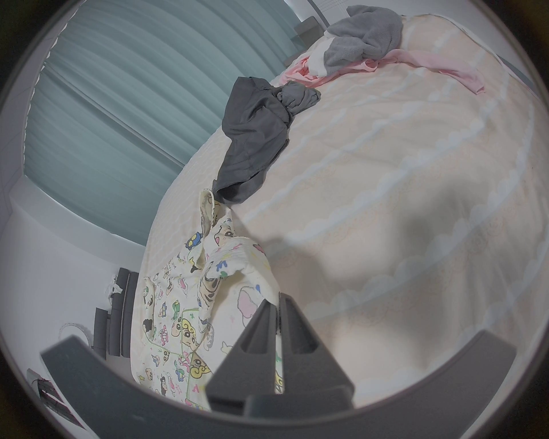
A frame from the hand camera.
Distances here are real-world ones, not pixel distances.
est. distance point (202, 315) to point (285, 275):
4.6 inches
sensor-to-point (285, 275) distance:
5.9 inches
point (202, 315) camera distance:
6.0 inches
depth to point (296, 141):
9.8 inches
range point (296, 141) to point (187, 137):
54.0 inches
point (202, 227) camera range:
9.2 inches
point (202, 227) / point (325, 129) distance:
10.3 inches
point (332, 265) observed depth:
5.0 inches
